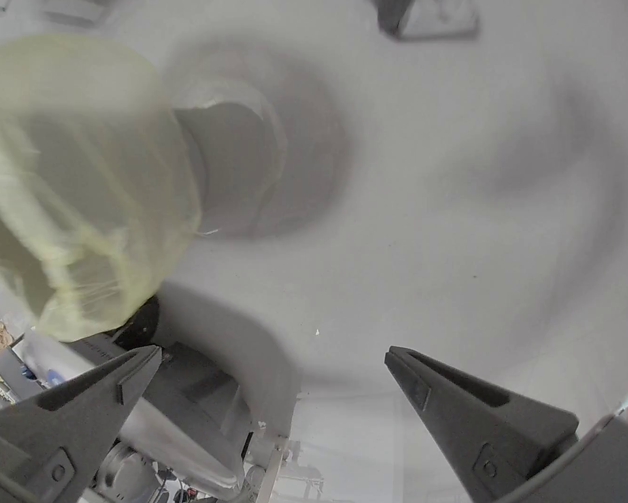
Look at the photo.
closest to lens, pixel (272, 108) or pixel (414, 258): Pixel (272, 108)
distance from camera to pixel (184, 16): 20.2 cm
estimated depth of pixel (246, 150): 28.7 cm
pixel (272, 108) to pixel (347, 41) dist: 11.7 cm
